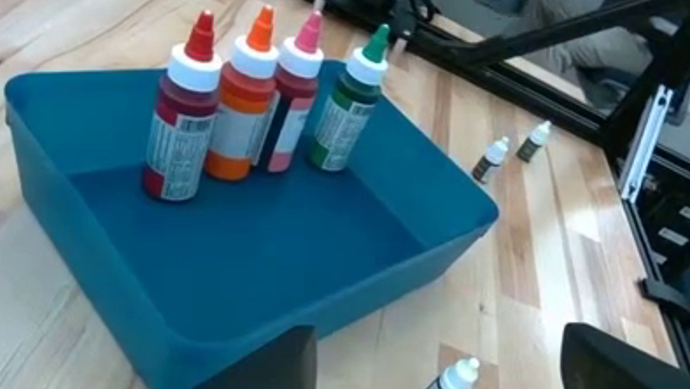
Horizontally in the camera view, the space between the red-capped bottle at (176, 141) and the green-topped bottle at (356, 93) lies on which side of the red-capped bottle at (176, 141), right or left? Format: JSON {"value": "right"}
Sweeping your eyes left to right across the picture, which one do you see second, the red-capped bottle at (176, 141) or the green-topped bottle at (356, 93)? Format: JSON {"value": "the green-topped bottle"}
